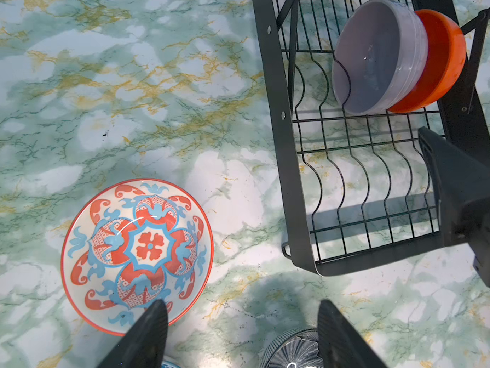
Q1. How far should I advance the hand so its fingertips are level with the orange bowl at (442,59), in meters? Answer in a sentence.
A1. Along the gripper's pointing direction, the orange bowl at (442,59) lies ahead of the fingertips by 0.228 meters.

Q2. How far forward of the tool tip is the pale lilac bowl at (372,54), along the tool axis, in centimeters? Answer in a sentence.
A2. Only counting the approach direction, the pale lilac bowl at (372,54) is forward of the fingertip plane by 27.1 centimeters.

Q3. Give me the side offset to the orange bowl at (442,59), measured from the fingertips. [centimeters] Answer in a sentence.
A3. Measured left/right from the fingertips, the orange bowl at (442,59) sits 22.7 centimeters to the right.

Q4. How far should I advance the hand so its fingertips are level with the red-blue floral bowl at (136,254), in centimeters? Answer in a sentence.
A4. Along the gripper's pointing direction, the red-blue floral bowl at (136,254) lies ahead of the fingertips by 12.6 centimeters.

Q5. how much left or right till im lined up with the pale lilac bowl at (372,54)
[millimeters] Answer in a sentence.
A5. Lining my fingers up with the pale lilac bowl at (372,54) takes a sideways move of 169 millimeters to the right.

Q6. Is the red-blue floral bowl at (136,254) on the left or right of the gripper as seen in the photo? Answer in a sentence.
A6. Measured against the claw, the red-blue floral bowl at (136,254) lies left.

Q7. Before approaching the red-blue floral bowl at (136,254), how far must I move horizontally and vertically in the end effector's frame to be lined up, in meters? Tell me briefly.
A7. It's 0.105 meters to the left and 0.091 meters down.

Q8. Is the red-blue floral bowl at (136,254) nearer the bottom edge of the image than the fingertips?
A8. No.

